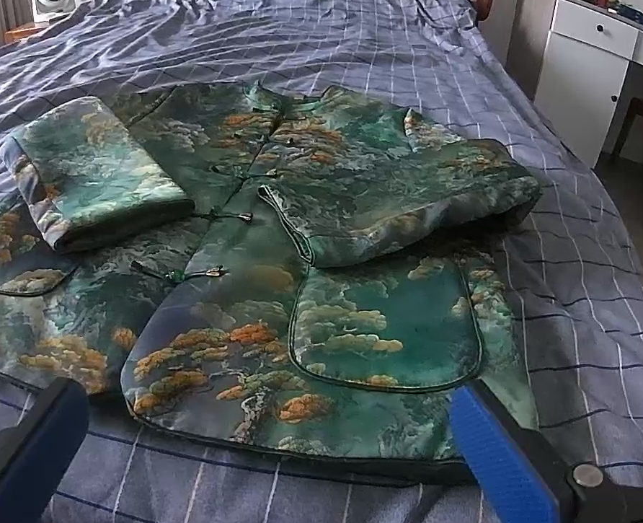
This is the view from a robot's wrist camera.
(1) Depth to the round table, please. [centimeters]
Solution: This photo doesn't show any round table.
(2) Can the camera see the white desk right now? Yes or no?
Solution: yes
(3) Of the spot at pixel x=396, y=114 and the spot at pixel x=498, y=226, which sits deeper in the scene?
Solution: the spot at pixel x=396, y=114
